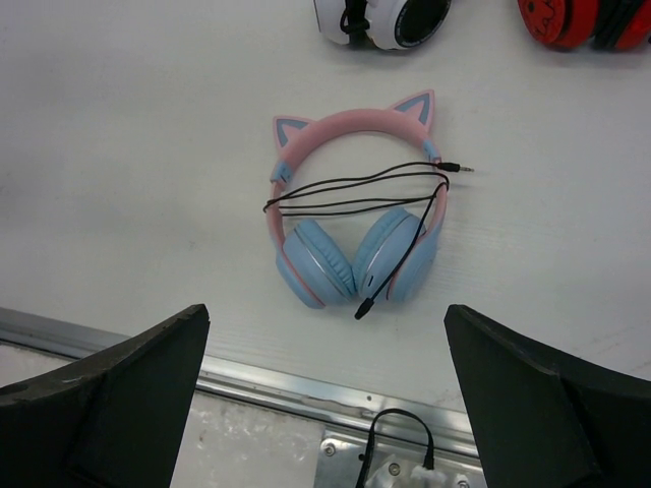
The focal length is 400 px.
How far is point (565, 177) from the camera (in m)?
0.382
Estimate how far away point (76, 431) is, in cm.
7.2
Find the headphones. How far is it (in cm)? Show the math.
Pixel: (397, 24)
Edge pixels: (318, 24), (439, 24)
Apparent span = 439 - 318 = 121 px
Actual span ≈ 12.3 cm
Depth = focal length * actual span / apparent span = 400 * 12.3 / 121 = 40.7 cm
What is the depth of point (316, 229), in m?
0.355
